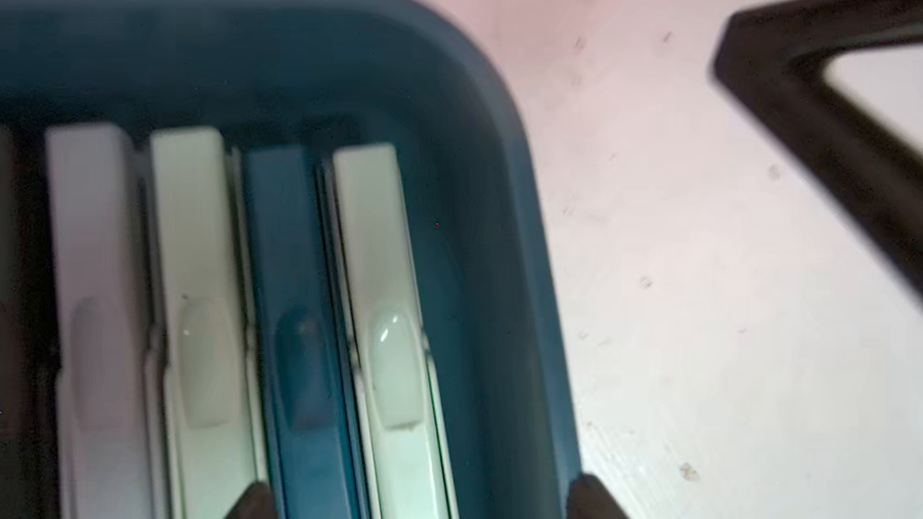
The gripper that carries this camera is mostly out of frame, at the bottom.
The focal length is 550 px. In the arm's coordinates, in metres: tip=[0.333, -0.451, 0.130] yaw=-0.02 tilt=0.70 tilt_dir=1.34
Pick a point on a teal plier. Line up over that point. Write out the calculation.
Teal plier: pixel (307, 401)
Going straight down, the gripper lands at: (371, 434)
Gap right in the picture ≈ -0.019 m
Gap up in the picture ≈ 0.010 m
Picture right, in the arm's axes = (cos(yaw), sin(yaw)) = (cos(-0.02), sin(-0.02)) = (1.000, -0.020)
Picture up, in the arm's axes = (-sin(yaw), cos(yaw)) = (0.020, 1.000)
Move = gap right * picture right + gap up * picture up = -0.019 * (1.000, -0.020) + 0.010 * (0.020, 1.000) = (-0.019, 0.010) m
Goal = tip + move = (0.333, -0.451) + (-0.019, 0.010) = (0.314, -0.441) m
Distance to move = sqrt((-0.019)^2 + 0.010^2) = 0.021 m
Lined up already (within 0.02 m)? 0.021 >= 0.02, so no
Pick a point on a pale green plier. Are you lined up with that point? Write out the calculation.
Pale green plier: pixel (397, 384)
Going straight down, the gripper lands at: (371, 434)
Gap right in the picture ≈ 0.008 m
Gap up in the picture ≈ 0.013 m
Picture right, in the arm's axes = (cos(yaw), sin(yaw)) = (cos(-0.02), sin(-0.02)) = (1.000, -0.020)
Picture up, in the arm's axes = (-sin(yaw), cos(yaw)) = (0.020, 1.000)
Move = gap right * picture right + gap up * picture up = 0.008 * (1.000, -0.020) + 0.013 * (0.020, 1.000) = (0.008, 0.013) m
Goal = tip + move = (0.333, -0.451) + (0.008, 0.013) = (0.341, -0.438) m
Distance to move = sqrt(0.008^2 + 0.013^2) = 0.015 m
Lined up (within 0.02 m)? 0.015 < 0.02, so yes
